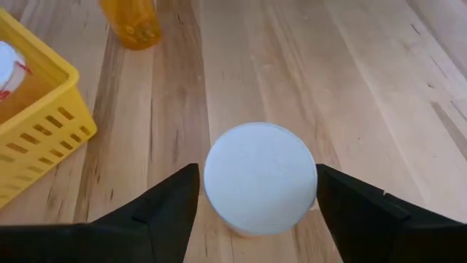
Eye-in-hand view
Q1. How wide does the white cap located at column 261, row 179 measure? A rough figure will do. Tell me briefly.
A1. To grasp the white cap located at column 261, row 179, the gripper must open about 44mm.

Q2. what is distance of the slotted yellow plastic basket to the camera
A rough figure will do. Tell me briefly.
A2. The slotted yellow plastic basket has a depth from the camera of 132mm.

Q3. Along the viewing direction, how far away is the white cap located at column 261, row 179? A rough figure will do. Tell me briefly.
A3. Measured from the camera, the white cap located at column 261, row 179 is 90mm away.

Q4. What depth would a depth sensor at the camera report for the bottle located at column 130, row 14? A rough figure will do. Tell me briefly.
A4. The bottle located at column 130, row 14 sits 183mm from the camera.

